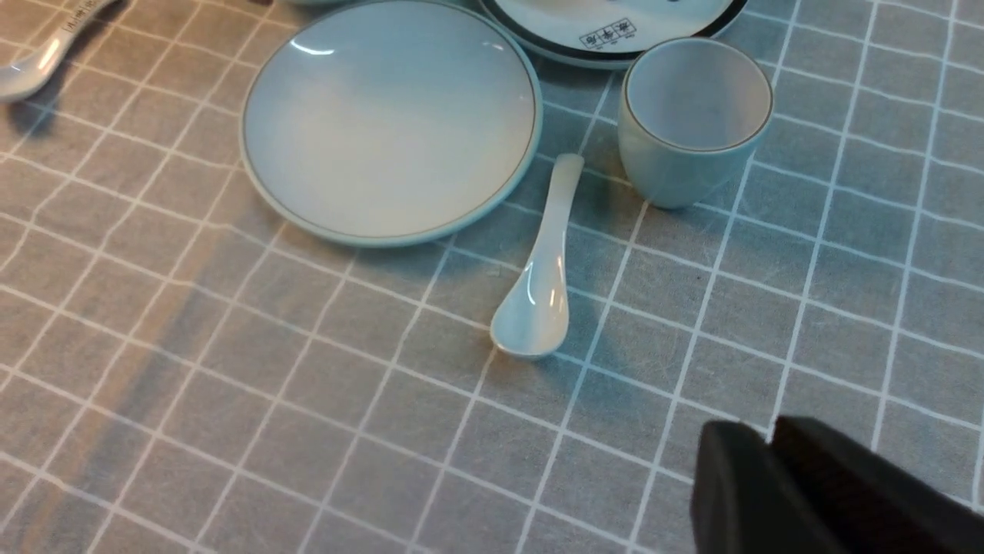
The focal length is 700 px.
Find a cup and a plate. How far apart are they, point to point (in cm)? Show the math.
Cup: pixel (695, 112), depth ≈ 37.7 cm
Plate: pixel (394, 112), depth ≈ 43.6 cm
Difference across the image ≈ 17.2 cm
Depth difference = 43.6 − 37.7 = 5.9 cm
Straight-line distance = √(difference across the image² + depth difference²) = √(17.2² + 5.9²) = 18.2 cm
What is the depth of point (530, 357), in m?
0.36
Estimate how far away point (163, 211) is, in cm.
42.0
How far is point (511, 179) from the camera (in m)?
0.40
